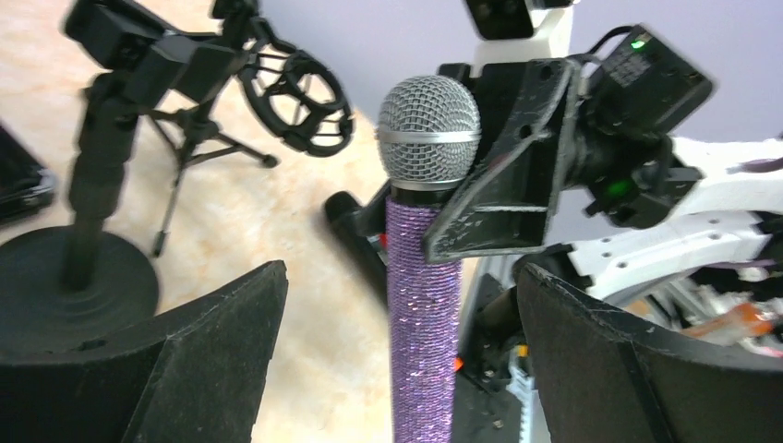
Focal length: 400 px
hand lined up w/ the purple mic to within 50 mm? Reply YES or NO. YES
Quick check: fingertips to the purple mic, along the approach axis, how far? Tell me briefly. 66 mm from the fingertips.
